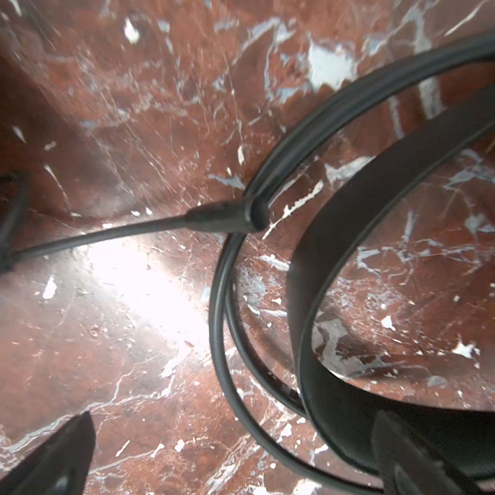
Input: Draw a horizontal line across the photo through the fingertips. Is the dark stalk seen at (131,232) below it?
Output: No.
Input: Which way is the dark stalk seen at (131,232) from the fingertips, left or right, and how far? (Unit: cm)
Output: Estimate: 4.3 cm left.
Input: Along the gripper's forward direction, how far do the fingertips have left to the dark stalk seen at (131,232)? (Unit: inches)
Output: That'd be 2.4 in.
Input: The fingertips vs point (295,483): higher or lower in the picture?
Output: The fingertips are higher in the picture.
